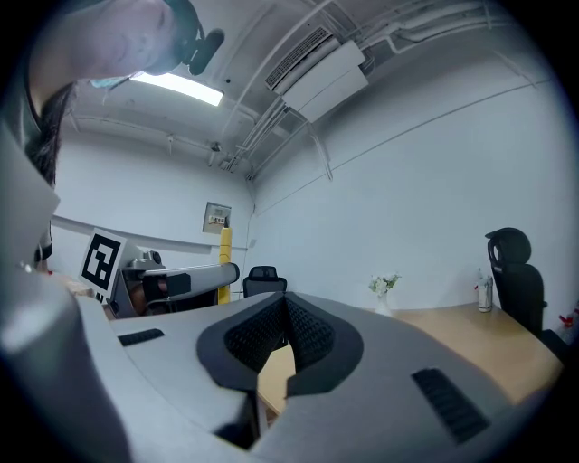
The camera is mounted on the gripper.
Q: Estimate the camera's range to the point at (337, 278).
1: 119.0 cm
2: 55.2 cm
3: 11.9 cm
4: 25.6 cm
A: 1: 119.0 cm
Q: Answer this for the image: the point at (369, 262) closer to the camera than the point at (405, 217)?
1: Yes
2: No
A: 2: No
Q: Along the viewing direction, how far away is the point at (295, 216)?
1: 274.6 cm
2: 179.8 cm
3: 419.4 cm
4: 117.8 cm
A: 2: 179.8 cm
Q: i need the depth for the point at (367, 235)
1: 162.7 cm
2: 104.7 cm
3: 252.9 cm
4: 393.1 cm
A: 2: 104.7 cm
